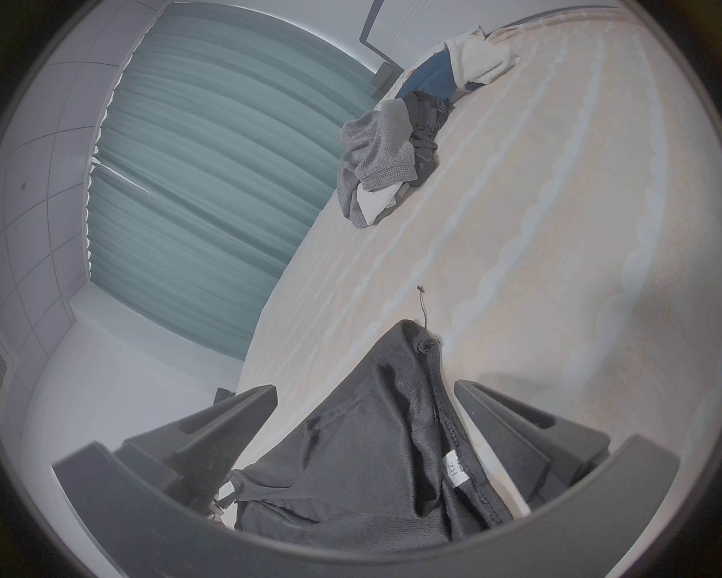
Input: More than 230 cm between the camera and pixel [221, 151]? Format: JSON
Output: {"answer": false}
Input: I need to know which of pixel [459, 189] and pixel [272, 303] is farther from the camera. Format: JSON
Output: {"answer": "pixel [272, 303]"}
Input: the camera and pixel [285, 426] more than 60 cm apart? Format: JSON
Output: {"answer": false}
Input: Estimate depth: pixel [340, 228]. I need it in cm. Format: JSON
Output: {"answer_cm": 52.2}
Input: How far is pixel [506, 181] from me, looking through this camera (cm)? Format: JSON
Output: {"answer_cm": 13.5}
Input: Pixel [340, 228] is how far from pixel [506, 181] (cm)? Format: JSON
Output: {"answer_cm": 43.5}
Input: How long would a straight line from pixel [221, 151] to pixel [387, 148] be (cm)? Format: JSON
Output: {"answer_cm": 159.9}
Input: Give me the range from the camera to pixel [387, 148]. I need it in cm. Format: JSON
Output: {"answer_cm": 23.3}
